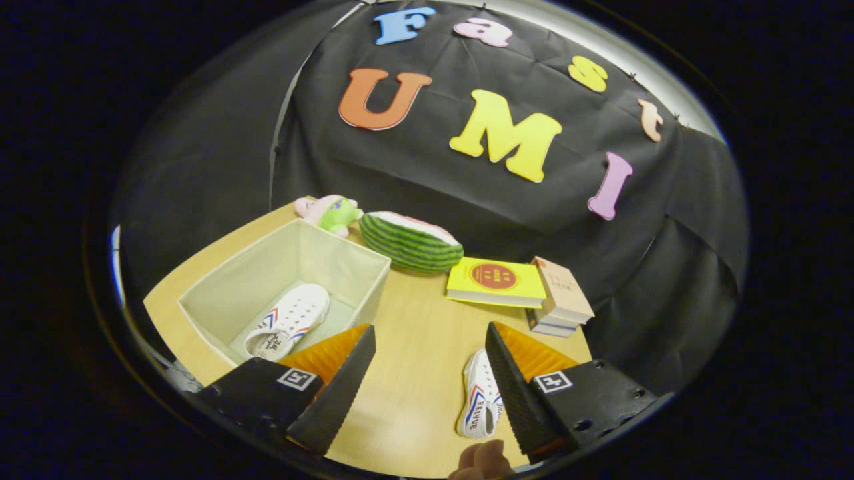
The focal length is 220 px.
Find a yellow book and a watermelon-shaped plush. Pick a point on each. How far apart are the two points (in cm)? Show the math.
Yellow book: at (494, 281), depth ≈ 54.3 cm
Watermelon-shaped plush: at (410, 241), depth ≈ 51.3 cm
Gap in the image plane ≈ 24.5 cm
Depth gap = 54.3 - 51.3 = 3.0 cm
Distance = √(gap in the image plane² + depth gap²) = √(24.5² + 3.0²) = 24.7 cm
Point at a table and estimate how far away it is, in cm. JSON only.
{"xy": [413, 373], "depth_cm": 30.5}
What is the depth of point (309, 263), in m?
0.358
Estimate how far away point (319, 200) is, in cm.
55.6
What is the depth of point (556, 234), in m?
0.733
